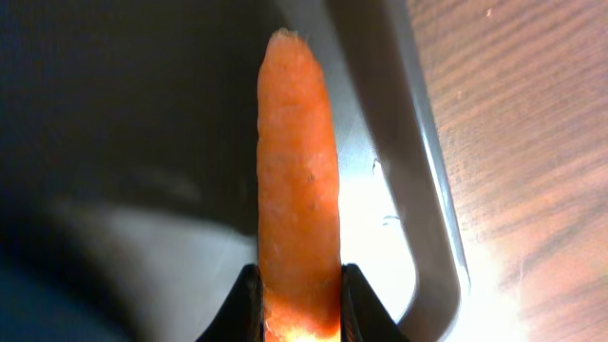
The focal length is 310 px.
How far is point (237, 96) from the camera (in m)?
0.089
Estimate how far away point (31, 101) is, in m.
0.082
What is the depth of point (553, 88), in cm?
10.3
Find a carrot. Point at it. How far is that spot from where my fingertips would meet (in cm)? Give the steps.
Where the fingertips would meet: pixel (303, 280), depth ≈ 9.5 cm
Carrot: pixel (300, 265), depth ≈ 7.8 cm
Ahead = object depth - fingertip depth = 7.8 - 9.5 = -1.7 cm
Right of the fingertips ≈ 0.0 cm
Down from the fingertips ≈ -1.0 cm
Distance = √(ahead² + right² + down²) = √((-1.7)² + 0.0² + (-1.0)²) = 2.0 cm
